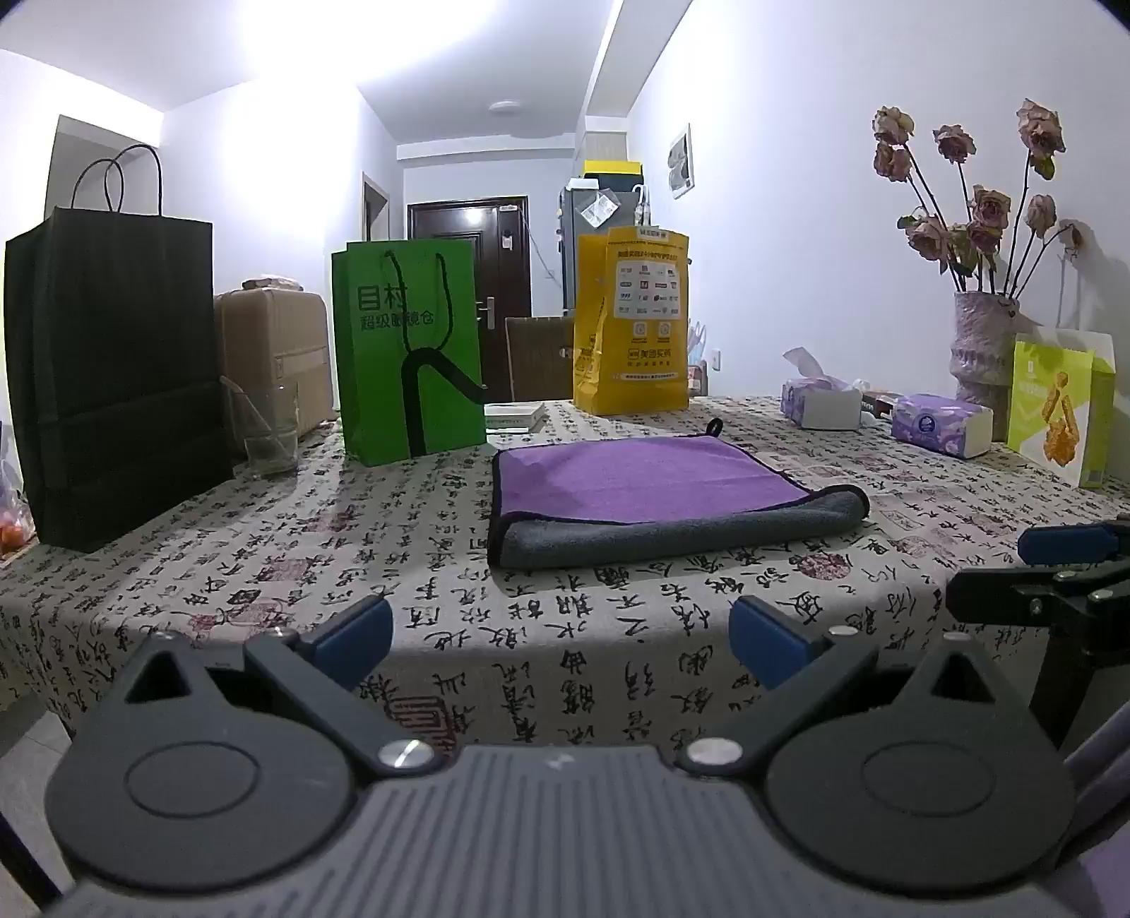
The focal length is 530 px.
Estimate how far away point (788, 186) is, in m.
1.40
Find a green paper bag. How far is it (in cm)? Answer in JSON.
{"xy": [406, 320], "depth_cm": 59.7}
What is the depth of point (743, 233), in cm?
181.3
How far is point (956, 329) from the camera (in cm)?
67.4
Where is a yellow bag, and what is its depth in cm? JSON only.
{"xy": [629, 323], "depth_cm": 80.8}
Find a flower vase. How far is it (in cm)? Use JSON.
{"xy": [986, 320], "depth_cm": 60.5}
